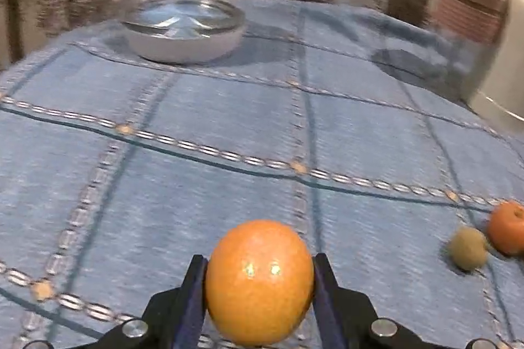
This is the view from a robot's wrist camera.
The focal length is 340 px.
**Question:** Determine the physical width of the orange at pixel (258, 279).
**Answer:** 35 mm

